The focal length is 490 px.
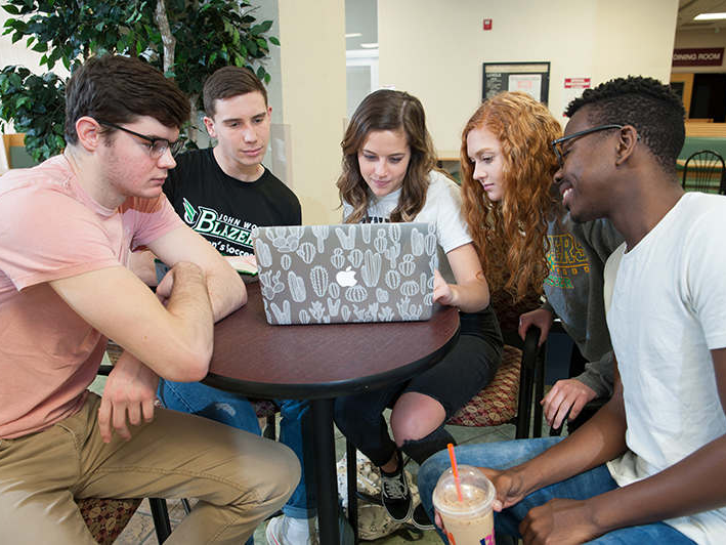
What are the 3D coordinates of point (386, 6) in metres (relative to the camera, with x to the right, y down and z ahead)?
(0.30, -3.36, 6.24)

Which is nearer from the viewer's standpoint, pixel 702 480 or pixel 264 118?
pixel 702 480

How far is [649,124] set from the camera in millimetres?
855

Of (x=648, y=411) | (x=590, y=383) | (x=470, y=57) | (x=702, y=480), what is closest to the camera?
(x=702, y=480)

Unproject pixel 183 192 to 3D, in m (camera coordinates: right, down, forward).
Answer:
(-0.71, -0.32, 1.94)

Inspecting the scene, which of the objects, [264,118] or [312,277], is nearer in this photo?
[312,277]

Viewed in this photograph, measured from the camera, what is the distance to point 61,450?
96 centimetres

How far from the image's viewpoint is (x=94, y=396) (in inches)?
43.8

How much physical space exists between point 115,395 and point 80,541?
0.80 ft

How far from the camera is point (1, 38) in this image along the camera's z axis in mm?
6585

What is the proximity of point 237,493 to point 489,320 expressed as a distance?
0.88 m

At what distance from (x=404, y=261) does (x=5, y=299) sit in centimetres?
76

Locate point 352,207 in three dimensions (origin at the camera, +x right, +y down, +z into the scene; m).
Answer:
(-0.04, -0.23, 1.76)

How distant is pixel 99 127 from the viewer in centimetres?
99

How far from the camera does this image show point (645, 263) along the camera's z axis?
842 mm

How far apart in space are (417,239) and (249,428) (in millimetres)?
765

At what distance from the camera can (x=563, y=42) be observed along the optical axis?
19.9 feet

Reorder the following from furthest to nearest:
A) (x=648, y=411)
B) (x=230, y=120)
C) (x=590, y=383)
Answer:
(x=230, y=120) > (x=590, y=383) > (x=648, y=411)

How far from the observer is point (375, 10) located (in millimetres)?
8641

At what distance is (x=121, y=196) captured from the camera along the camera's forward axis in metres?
1.08

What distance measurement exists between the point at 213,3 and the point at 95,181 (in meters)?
1.86

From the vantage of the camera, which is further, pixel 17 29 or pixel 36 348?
pixel 17 29

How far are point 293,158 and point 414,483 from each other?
1978 millimetres
